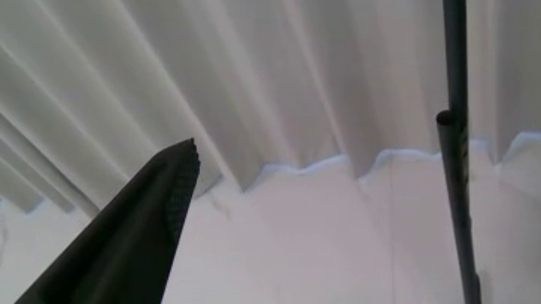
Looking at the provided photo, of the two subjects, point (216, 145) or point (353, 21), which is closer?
point (353, 21)

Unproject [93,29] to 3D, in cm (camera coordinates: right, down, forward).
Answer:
(-41.7, -29.5, 124.6)

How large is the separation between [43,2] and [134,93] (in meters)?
0.304

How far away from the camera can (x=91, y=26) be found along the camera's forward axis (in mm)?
1244

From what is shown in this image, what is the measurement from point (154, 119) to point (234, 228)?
393 millimetres

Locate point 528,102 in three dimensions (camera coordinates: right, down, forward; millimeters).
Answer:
(686, -134, 1201)

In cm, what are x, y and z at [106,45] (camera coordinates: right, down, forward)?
(-39.8, -26.4, 128.2)

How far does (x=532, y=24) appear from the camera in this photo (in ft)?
3.404

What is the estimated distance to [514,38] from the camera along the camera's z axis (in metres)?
1.056

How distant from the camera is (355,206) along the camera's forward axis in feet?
4.526

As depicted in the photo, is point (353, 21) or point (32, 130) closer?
point (353, 21)

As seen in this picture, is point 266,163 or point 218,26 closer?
point 218,26

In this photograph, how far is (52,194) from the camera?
5.492ft

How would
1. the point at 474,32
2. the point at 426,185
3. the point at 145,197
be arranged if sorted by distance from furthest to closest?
the point at 426,185 > the point at 474,32 > the point at 145,197

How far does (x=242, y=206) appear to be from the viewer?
5.031 feet

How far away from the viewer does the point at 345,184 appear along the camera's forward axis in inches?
56.93

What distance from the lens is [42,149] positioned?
1.496 metres

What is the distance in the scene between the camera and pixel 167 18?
4.034ft

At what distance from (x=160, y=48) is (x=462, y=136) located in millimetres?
904

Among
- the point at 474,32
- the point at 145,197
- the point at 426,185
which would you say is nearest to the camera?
the point at 145,197

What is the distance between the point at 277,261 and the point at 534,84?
834 millimetres

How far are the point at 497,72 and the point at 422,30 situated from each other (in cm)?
20.5

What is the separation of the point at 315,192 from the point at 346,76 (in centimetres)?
37.9
